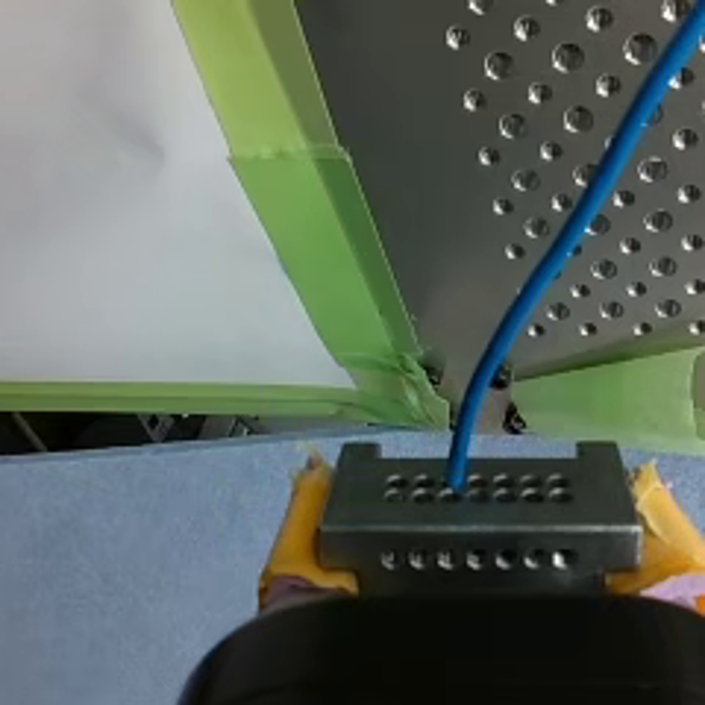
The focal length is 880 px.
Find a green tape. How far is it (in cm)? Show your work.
Location: (624, 403)
Opposite edges: (534, 428), (693, 403)
Span in the image = √((693 - 534)² + (428 - 403)²) = 161 px
Real span ≈ 7.0 cm
Distance from the camera = focal length × real span / span in the image = 880 × 7.0 / 161 = 38.3 cm
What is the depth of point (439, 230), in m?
0.315
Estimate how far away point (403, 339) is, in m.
0.366
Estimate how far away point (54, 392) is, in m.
0.466
